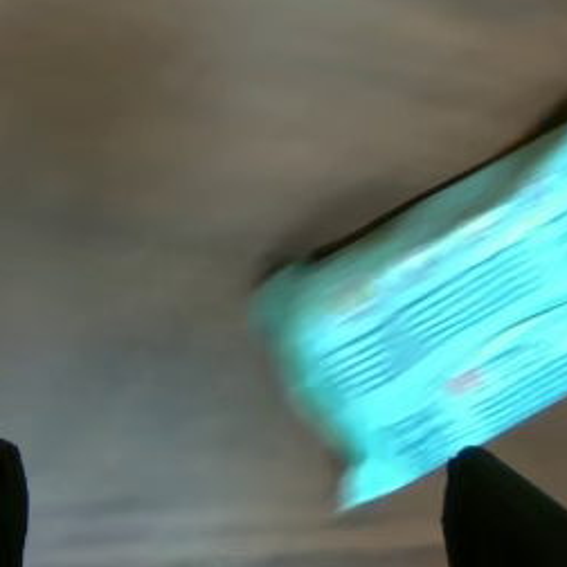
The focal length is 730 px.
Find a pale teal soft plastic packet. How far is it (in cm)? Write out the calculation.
Location: (496, 298)
Opposite edges: (448, 190), (559, 398)
Span in the image = √((559 - 448)² + (398 - 190)²) = 236 px
True span ≈ 6.7 cm
Distance from the camera = focal length · true span / span in the image = 730 · 6.7 / 236 = 20.7 cm
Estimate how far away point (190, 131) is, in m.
0.205
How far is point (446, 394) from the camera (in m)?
0.200
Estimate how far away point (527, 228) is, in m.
0.192
